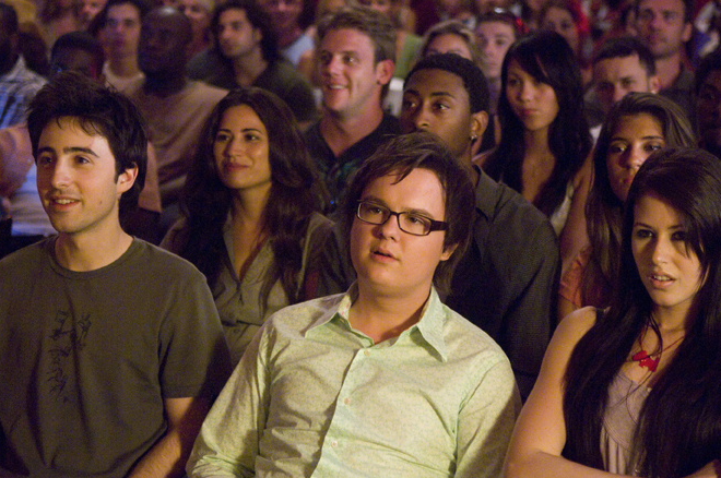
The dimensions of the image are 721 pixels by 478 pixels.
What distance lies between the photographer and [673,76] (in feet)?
15.1

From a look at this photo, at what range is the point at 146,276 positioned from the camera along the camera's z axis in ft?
6.69

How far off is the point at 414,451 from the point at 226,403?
1.30ft

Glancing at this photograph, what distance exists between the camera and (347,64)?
374 cm

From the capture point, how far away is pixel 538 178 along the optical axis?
3.20 metres

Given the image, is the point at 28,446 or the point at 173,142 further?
the point at 173,142

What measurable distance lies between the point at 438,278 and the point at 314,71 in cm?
408

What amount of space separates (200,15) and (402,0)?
166cm

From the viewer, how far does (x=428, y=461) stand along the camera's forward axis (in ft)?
5.80

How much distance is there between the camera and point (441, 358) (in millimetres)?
1781

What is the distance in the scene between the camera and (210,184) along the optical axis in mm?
2806

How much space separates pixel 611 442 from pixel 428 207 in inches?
21.0

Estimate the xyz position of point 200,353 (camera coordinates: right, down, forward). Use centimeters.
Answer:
(-32, 23, 202)

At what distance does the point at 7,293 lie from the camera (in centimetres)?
205

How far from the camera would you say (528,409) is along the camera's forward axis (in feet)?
5.80

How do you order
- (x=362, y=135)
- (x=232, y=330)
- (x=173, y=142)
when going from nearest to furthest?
1. (x=232, y=330)
2. (x=362, y=135)
3. (x=173, y=142)

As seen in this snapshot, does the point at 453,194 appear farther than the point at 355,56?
No

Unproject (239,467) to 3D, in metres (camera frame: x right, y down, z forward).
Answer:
(-0.23, 0.44, 1.92)

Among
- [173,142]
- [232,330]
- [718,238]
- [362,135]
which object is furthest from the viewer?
[173,142]

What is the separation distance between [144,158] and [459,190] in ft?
2.37

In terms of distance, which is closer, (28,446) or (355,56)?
(28,446)

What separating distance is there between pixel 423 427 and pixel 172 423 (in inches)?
22.2

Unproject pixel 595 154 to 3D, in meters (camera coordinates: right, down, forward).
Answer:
(0.60, -0.22, 2.55)
